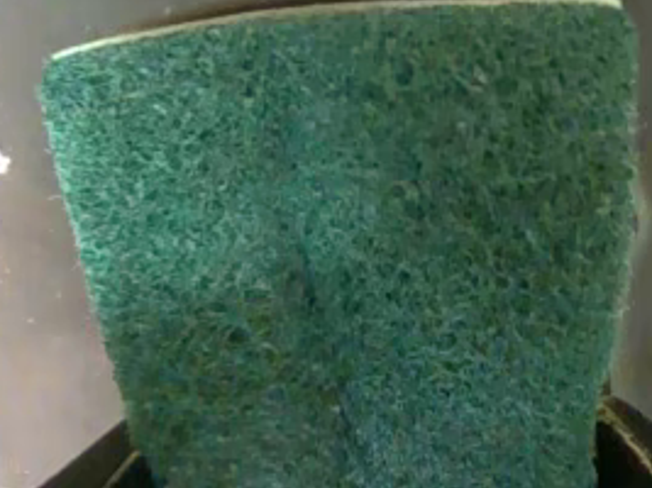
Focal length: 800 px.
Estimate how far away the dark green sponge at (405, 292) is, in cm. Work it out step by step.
True span ≈ 5.1 cm
Endpoints: (90, 294), (620, 291)
Span in pixels = sqrt((620 - 90)^2 + (294 - 291)^2) = 530 px
Distance from the camera = focal length * true span / span in pixels = 800 * 5.1 / 530 = 7.7 cm
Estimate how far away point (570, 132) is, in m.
0.07
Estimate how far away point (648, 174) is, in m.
0.10
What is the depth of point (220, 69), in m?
0.07
